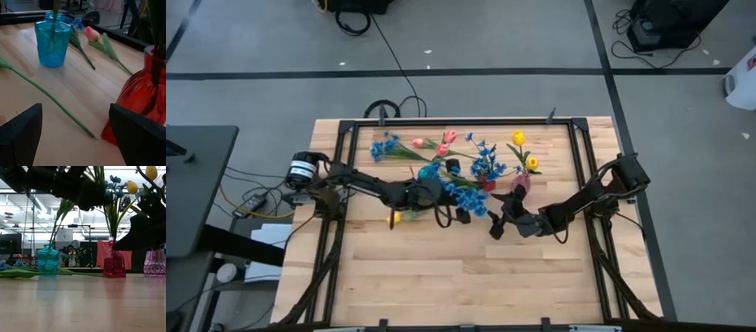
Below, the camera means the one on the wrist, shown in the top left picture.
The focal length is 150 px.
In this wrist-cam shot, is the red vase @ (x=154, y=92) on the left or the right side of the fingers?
right

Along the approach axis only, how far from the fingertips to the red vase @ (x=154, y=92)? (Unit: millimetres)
31

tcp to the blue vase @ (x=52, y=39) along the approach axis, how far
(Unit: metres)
0.191

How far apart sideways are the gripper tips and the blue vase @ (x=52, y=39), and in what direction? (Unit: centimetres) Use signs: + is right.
-3.1

